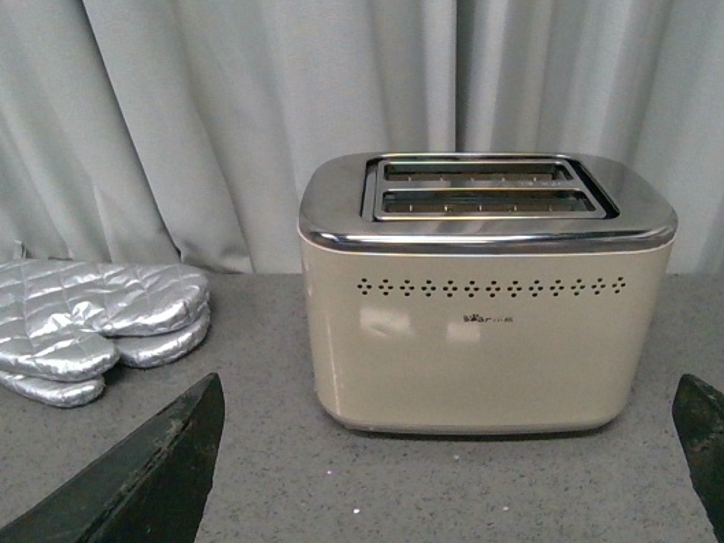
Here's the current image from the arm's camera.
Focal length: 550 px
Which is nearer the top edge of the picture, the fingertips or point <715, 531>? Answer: The fingertips
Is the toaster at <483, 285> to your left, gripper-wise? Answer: No
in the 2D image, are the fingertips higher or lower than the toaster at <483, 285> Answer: Lower
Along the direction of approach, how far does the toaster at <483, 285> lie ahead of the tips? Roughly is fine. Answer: 0.21 metres
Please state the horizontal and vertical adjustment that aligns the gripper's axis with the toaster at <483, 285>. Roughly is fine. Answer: 0.05 metres right and 0.11 metres down
